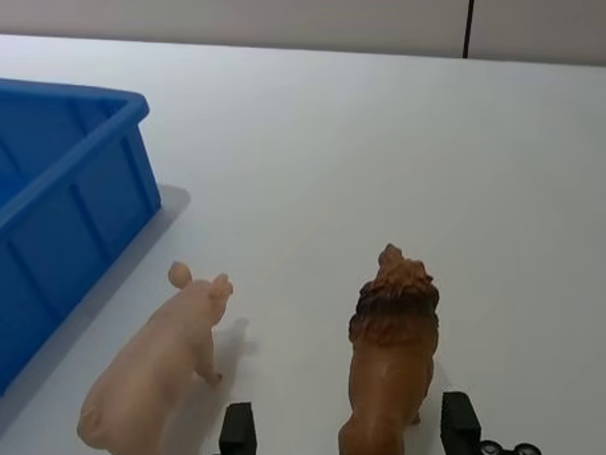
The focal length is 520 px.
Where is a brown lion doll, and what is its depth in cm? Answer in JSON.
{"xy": [395, 321], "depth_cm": 18.1}
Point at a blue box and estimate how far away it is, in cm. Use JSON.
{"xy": [31, 260], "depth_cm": 24.4}
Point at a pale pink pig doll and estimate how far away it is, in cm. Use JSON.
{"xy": [133, 397], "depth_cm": 18.5}
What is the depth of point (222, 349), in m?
0.262
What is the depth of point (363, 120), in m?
0.414
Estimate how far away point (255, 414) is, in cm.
23.5
